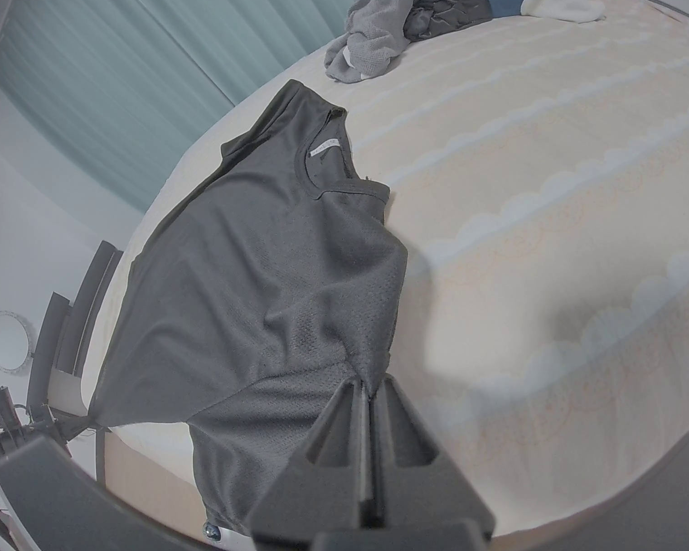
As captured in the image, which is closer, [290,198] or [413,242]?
[413,242]

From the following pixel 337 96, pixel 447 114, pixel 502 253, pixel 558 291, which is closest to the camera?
pixel 558 291

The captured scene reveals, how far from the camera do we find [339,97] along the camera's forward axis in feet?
0.99

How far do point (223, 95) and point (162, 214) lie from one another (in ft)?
3.95

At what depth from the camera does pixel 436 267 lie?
0.12 metres

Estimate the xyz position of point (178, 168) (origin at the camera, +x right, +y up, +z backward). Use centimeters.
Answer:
(-79.5, 48.3, -91.4)

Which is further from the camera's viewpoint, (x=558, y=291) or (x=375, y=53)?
(x=375, y=53)

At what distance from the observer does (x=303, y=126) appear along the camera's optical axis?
266mm

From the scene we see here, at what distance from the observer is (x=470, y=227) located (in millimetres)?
119

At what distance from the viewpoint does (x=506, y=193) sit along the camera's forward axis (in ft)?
0.37

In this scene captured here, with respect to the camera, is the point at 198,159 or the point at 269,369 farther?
the point at 198,159

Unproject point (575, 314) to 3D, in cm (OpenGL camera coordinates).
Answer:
(9.9, -1.9, -7.3)

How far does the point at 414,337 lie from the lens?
112 mm

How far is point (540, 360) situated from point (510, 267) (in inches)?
1.82

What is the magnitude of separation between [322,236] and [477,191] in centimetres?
10.5

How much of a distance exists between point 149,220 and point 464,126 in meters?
0.99

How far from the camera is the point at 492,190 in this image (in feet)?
0.39

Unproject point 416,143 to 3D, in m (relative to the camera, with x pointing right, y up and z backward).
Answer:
(0.059, 0.109, -0.172)

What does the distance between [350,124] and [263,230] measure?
0.16 metres

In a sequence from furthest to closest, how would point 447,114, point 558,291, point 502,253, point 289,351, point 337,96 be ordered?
1. point 337,96
2. point 447,114
3. point 289,351
4. point 502,253
5. point 558,291

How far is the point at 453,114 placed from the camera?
0.17 m

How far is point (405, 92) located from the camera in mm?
219

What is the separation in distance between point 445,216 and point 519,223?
0.04 metres
